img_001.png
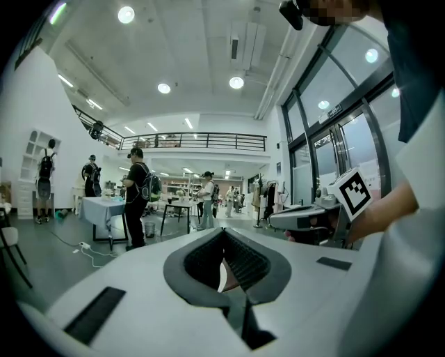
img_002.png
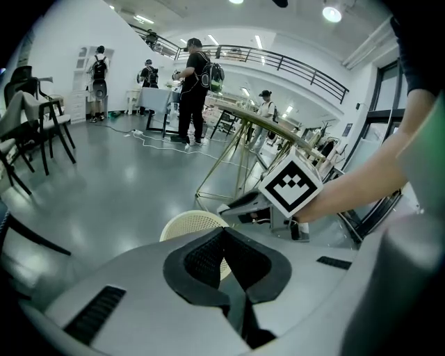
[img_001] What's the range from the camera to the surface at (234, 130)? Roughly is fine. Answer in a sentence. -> I'd say 5.1 meters.
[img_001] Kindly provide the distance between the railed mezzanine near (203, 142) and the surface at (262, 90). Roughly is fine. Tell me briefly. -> Estimated: 4.0 meters.
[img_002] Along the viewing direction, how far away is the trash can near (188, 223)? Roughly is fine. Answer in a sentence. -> I'd say 0.4 meters.
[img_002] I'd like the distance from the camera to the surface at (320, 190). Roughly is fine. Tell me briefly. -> Estimated at 0.1 meters.
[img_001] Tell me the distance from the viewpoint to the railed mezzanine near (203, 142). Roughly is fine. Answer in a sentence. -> It's about 5.0 meters away.
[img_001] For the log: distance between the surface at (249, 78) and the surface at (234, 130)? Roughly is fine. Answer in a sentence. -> It comes to 2.5 meters.
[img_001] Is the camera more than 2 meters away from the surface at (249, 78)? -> Yes.
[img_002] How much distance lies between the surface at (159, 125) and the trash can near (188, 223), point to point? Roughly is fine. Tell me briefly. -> ~2.7 meters
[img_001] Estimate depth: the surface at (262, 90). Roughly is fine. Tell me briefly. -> 4.2 meters.
